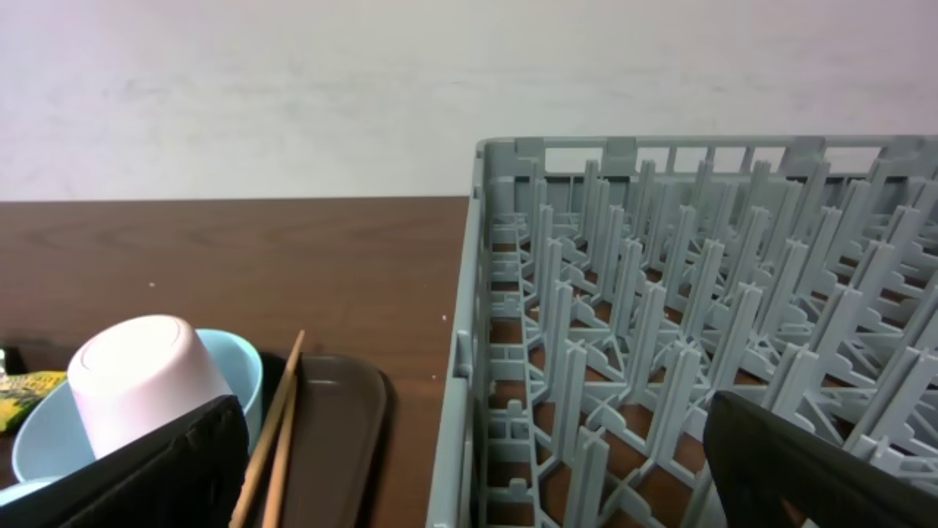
How far does the yellow-green packet located at (24, 387) sit from the gripper fingertips? (in cm)
=> 37.5
